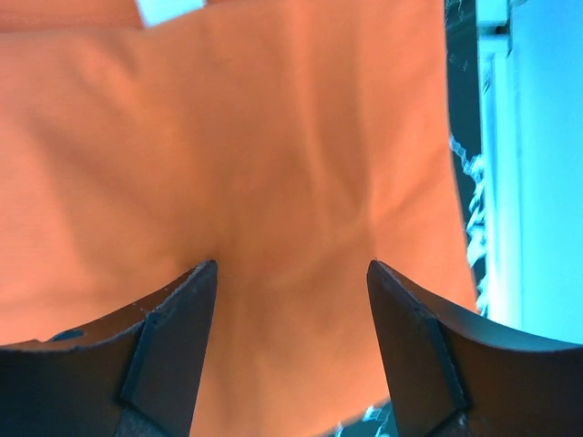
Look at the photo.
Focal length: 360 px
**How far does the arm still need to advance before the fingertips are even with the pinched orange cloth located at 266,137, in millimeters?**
45 mm in the pointing direction.

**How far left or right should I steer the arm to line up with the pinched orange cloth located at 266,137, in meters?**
Around 0.010 m left.

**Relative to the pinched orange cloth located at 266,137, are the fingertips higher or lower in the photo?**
The fingertips are lower in the photo.

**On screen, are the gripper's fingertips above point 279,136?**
No.

